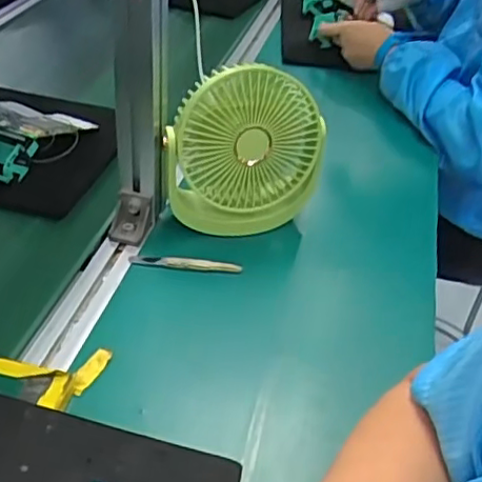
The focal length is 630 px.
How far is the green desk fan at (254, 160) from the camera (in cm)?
64.6
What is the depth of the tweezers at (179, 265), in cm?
63.0
